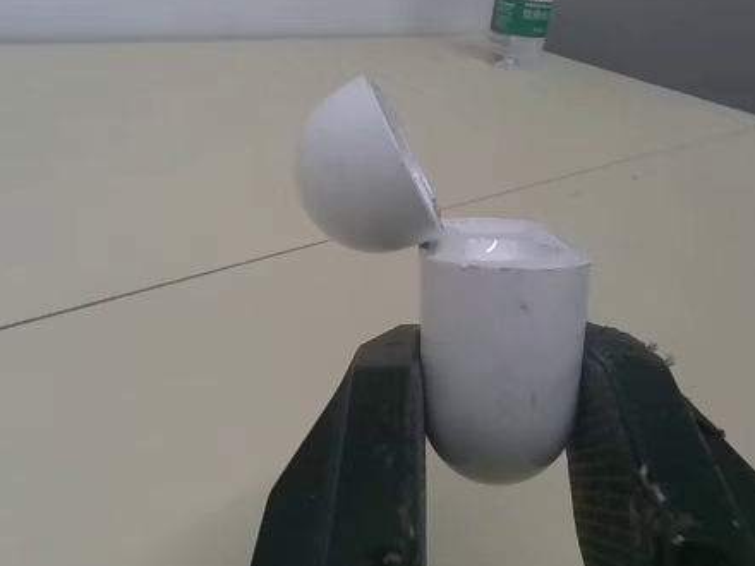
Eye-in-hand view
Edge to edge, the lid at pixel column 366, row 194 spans 1.4 cm.
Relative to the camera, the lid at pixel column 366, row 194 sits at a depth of 7.8 cm.
